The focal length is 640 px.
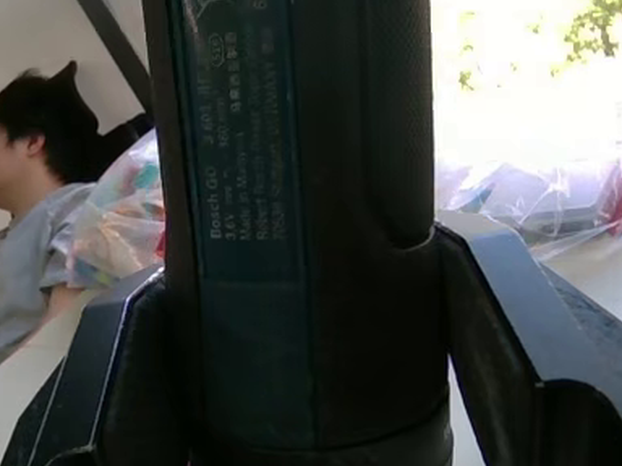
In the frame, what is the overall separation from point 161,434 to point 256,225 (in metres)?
0.03

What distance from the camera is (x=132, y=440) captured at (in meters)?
0.07

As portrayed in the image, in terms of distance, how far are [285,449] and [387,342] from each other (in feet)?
0.06

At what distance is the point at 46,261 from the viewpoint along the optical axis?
0.91 metres

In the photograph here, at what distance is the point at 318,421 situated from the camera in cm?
7.7

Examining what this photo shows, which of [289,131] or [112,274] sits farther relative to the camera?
[112,274]

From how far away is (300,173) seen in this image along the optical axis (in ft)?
0.23

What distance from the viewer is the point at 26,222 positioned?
36.18 inches

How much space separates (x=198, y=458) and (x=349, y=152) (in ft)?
0.15

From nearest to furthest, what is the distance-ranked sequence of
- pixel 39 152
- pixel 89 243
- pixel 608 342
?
1. pixel 608 342
2. pixel 89 243
3. pixel 39 152

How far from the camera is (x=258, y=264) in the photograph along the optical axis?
0.238 ft

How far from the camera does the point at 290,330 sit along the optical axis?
0.243 feet

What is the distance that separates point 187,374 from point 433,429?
3.3cm

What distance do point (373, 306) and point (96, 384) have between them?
1.27 inches

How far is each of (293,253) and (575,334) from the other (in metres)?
0.03

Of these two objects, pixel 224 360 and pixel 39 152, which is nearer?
pixel 224 360

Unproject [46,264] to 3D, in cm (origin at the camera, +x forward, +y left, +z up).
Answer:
(90.8, 39.0, -4.7)

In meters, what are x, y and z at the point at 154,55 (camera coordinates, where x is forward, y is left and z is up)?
(0.072, 0.018, 0.020)

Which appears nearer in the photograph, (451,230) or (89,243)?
(451,230)

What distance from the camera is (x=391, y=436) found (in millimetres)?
80

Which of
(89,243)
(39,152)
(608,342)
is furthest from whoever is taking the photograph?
(39,152)

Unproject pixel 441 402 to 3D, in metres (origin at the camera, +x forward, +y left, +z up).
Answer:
(0.085, -0.017, -0.022)

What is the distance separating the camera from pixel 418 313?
7.8 centimetres
